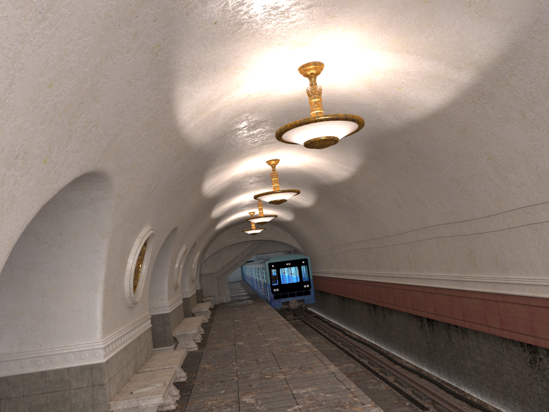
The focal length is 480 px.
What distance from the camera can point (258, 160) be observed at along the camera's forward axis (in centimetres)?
988

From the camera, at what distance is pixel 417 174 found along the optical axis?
8.11 metres

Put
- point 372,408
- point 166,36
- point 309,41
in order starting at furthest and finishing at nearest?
point 372,408 > point 309,41 > point 166,36

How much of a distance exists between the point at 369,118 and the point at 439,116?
1.19 m

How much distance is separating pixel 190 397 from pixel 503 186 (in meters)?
5.41

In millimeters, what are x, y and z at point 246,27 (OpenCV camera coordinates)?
(-236, -1527, 4060)

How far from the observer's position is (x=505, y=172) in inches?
241

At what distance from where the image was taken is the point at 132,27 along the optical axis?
3.01 metres

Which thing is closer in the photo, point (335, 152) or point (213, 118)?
point (213, 118)

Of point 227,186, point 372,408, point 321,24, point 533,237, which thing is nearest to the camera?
point 321,24

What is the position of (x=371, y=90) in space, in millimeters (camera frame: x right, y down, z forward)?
(1249, -1485, 6139)

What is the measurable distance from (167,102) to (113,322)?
3.10 metres

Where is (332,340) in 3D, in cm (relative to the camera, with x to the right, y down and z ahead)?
(199, 466, 1642)

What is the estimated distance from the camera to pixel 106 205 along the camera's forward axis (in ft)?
16.4

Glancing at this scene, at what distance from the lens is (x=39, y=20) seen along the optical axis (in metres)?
2.28

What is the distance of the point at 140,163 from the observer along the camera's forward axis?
16.8 ft

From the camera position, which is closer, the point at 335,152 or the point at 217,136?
the point at 217,136

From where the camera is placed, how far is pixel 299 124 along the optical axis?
493 cm

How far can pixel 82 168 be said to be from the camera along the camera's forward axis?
12.3 feet

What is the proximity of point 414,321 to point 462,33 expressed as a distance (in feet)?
26.6

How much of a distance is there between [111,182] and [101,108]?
1.35 metres

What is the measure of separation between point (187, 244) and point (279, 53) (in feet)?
32.2

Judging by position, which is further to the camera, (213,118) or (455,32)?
(213,118)
